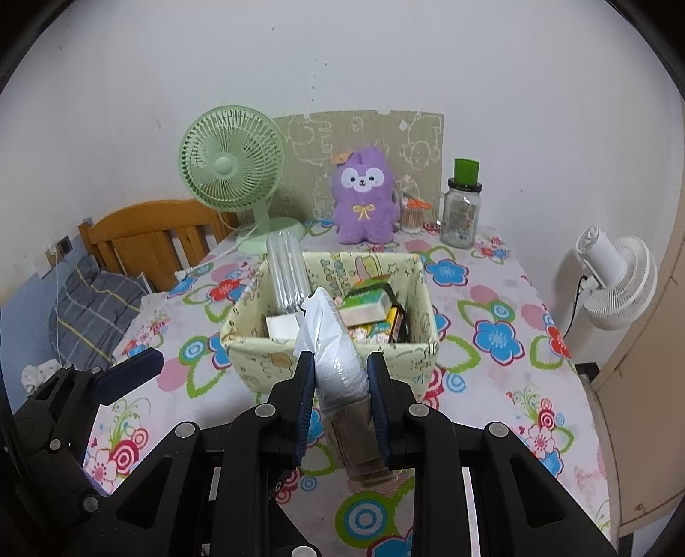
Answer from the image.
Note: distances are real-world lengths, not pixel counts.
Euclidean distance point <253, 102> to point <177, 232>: 482 millimetres
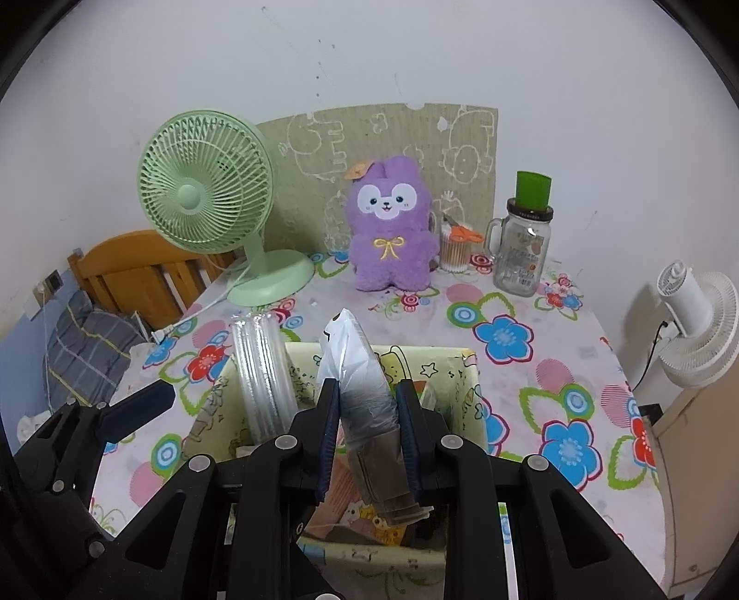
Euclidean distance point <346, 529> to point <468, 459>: 146 millimetres
